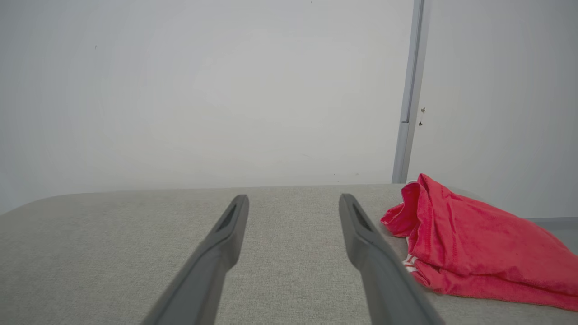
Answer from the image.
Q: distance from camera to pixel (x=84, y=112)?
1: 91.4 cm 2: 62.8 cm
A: 2
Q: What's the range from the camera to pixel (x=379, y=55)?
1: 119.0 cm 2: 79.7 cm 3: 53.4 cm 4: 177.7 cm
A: 3
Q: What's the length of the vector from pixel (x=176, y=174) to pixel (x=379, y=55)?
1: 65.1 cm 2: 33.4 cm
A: 1
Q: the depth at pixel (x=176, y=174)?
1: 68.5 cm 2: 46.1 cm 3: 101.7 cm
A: 1
